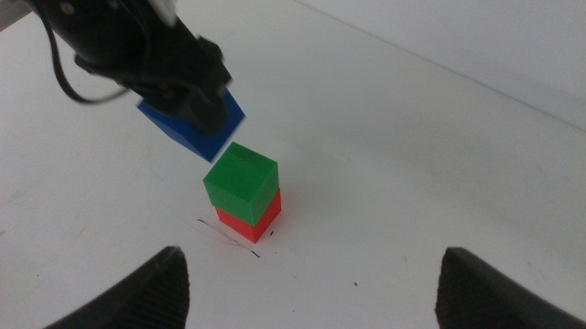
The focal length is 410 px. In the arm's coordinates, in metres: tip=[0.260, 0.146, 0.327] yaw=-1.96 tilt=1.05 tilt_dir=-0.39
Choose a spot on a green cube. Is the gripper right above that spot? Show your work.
Green cube: pixel (241, 181)
Going straight down, the gripper lands: below the picture
Error right in the picture ~ -0.055 m
Error up in the picture ~ 0.181 m
Picture right, in the arm's axes = (cos(yaw), sin(yaw)) = (cos(-1.96), sin(-1.96)) = (-0.379, -0.925)
Picture up, in the arm's axes = (-sin(yaw), cos(yaw)) = (0.925, -0.379)
Move = error right * picture right + error up * picture up = -0.055 * (-0.379, -0.925) + 0.181 * (0.925, -0.379) = (0.188, -0.018) m
Goal = tip + move = (0.260, 0.146) + (0.188, -0.018) = (0.448, 0.128) m
Length of the move = sqrt(0.188**2 + (-0.018)**2) = 0.189 m
Lined up (within 0.02 m)? 0.189 >= 0.02, so no
